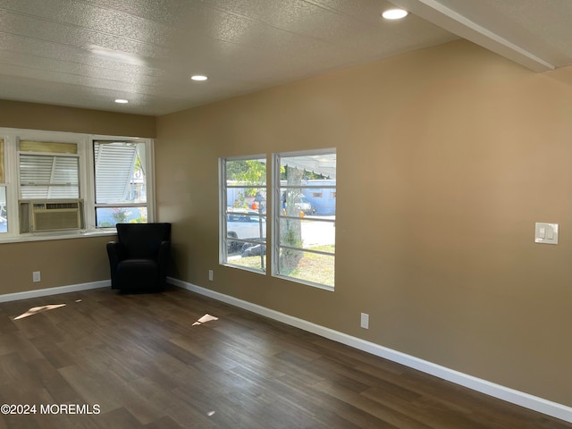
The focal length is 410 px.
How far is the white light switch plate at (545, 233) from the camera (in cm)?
254.5
